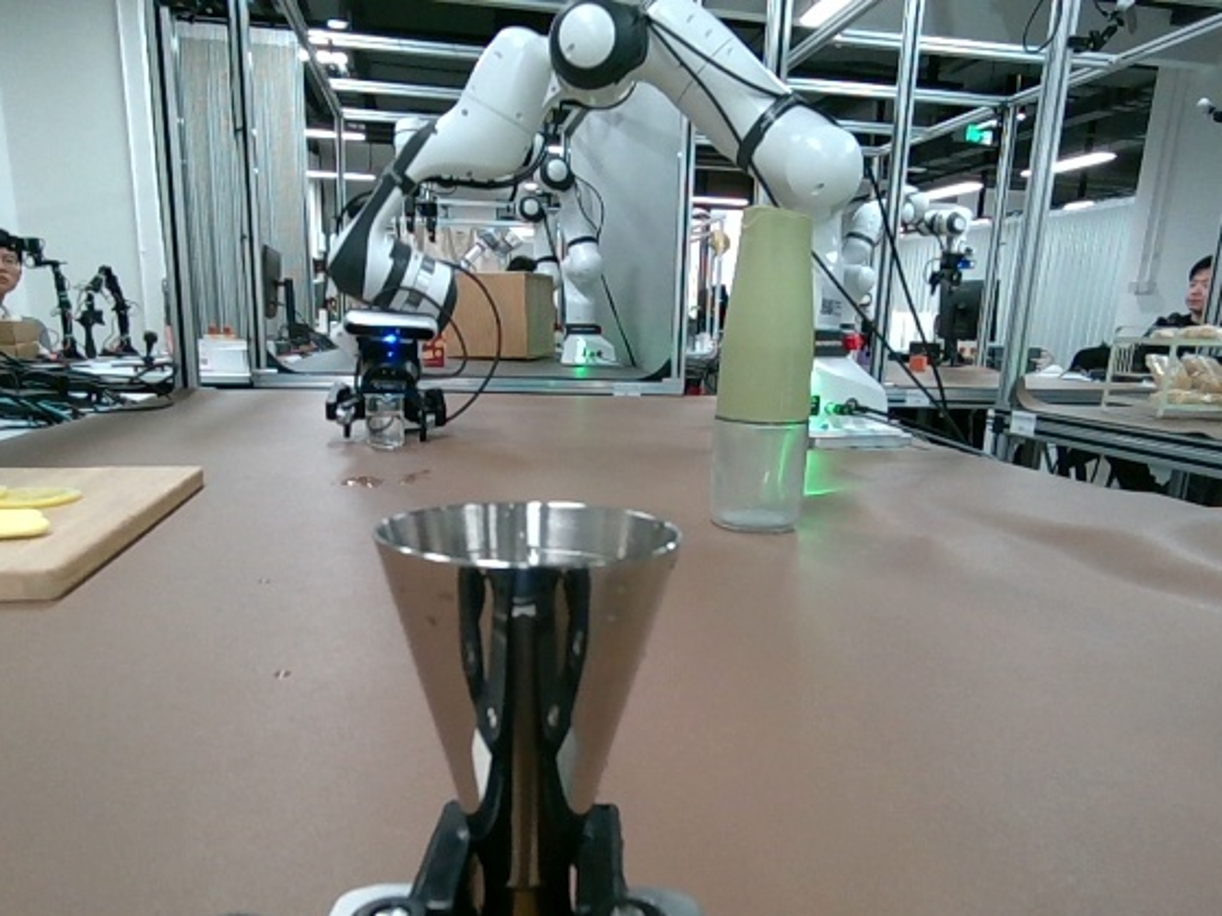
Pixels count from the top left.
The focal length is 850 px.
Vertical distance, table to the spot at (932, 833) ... 0 mm.
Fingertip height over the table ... 50 mm.
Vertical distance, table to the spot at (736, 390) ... 104 mm.
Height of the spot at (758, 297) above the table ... 172 mm.
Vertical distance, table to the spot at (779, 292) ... 176 mm.
